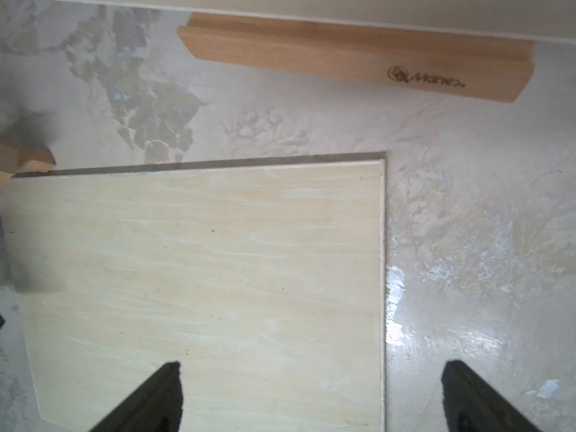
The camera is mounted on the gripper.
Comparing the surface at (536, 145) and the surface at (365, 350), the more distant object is the surface at (365, 350).
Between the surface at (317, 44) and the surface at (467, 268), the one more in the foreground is the surface at (317, 44).
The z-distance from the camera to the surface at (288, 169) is 0.230 meters.
